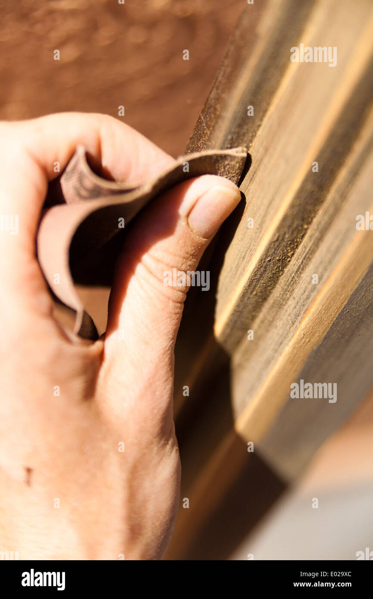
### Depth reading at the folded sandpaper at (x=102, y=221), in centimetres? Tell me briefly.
Somewhere near 15.1 cm.

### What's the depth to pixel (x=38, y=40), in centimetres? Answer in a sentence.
It's 21.8 cm away.

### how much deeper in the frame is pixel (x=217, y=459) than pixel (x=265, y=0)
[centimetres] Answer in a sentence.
It's 9.3 cm farther away.

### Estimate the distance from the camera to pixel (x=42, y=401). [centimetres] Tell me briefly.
16.5 cm or so.

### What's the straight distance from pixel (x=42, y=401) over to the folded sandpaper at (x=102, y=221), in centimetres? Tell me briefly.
Somewhere around 6.4 cm.

